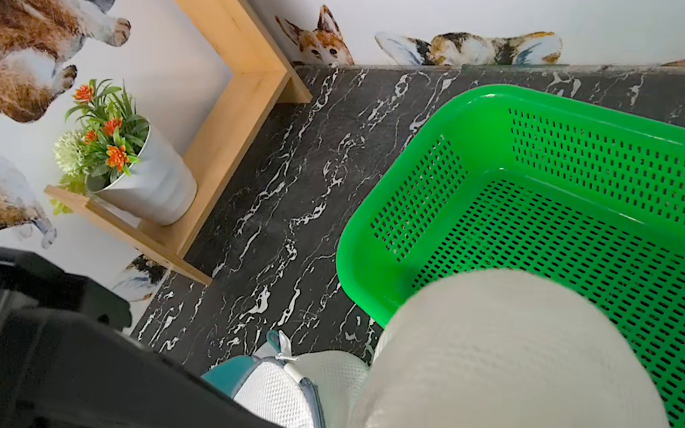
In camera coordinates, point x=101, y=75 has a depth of 72 centimeters.
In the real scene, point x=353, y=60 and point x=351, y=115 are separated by 15 centimeters, point to point.
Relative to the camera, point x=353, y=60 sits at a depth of 85 centimeters.
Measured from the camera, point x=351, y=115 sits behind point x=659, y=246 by 33 centimeters.
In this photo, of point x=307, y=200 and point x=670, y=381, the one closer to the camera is point x=670, y=381.
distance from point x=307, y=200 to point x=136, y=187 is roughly 24 centimeters
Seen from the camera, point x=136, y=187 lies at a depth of 63 centimeters.
